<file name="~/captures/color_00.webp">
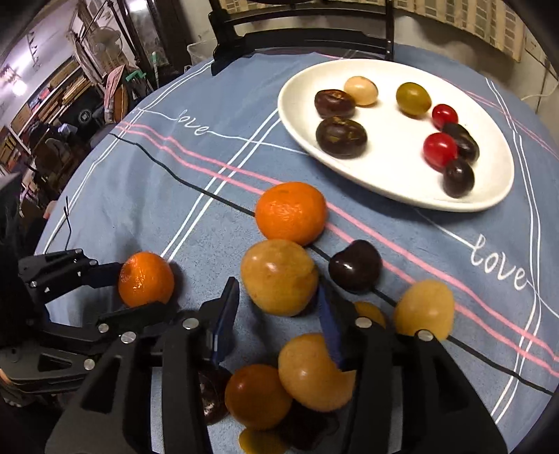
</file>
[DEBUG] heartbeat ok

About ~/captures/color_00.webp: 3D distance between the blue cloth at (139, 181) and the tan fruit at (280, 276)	213 mm
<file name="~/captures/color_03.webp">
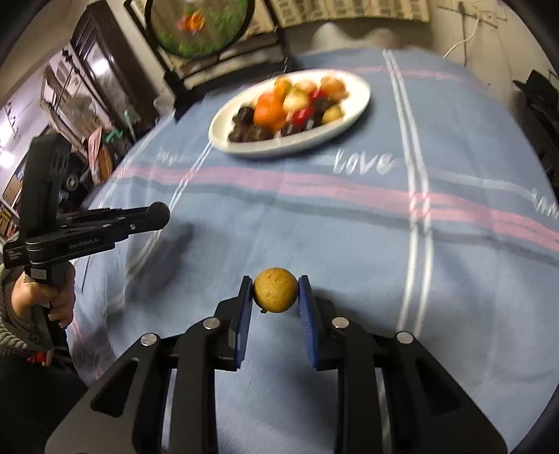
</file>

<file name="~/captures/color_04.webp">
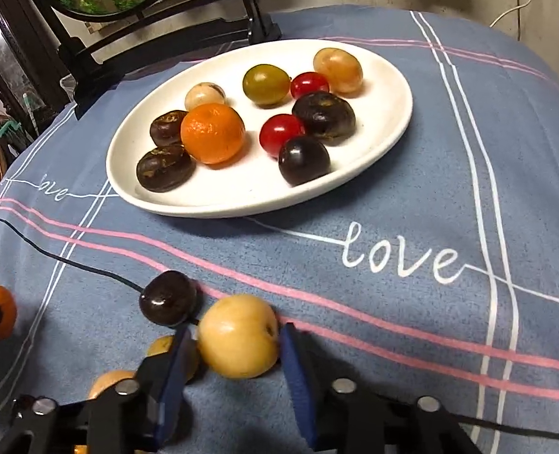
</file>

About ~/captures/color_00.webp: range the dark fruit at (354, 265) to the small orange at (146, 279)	134 mm
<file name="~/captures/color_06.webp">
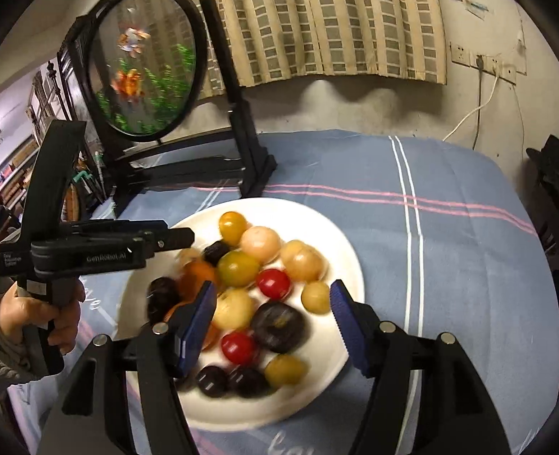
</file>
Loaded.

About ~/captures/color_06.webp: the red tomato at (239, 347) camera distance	148 mm
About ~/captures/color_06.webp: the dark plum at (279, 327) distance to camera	158 mm
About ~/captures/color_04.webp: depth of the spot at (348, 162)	183 mm
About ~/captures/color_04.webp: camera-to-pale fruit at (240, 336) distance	110 mm
